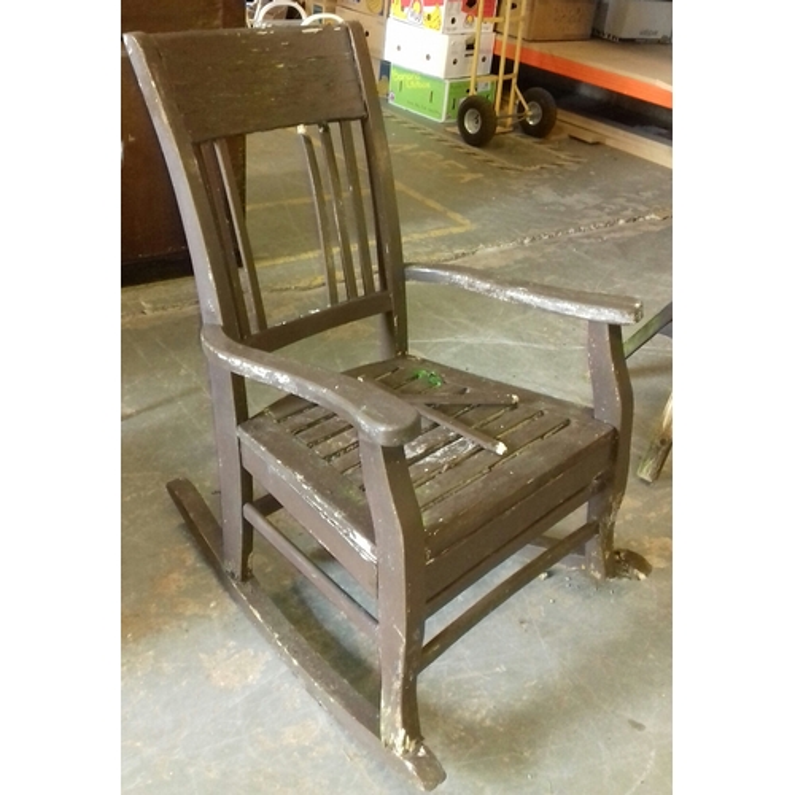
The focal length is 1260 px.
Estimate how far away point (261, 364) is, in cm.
220.8
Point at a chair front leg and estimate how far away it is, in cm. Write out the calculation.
Location: (398, 592)
Opposite edges: (388, 449), (404, 754)
Size in pixels = sqrt((404 - 388)^2 + (754 - 449)^2) = 305 px
True size ≈ 52.5 cm
Distance = focal length * true size / size in pixels = 1260 * 52.5 / 305 = 216.9 cm
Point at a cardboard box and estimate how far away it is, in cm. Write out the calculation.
Location: (436, 51)
Opposite edges: (385, 42), (490, 59)
Size in pixels = sqrt((490 - 385)^2 + (59 - 42)^2) = 106 px
True size ≈ 41.3 cm
Distance = focal length * true size / size in pixels = 1260 * 41.3 / 106 = 490.9 cm
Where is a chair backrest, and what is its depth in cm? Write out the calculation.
Location: (325, 143)
Opposite edges: (220, 32), (395, 350)
Size in pixels = sqrt((395 - 220)^2 + (350 - 32)^2) = 363 px
True size ≈ 68.6 cm
Distance = focal length * true size / size in pixels = 1260 * 68.6 / 363 = 238.1 cm
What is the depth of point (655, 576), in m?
2.61
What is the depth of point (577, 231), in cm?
398.2
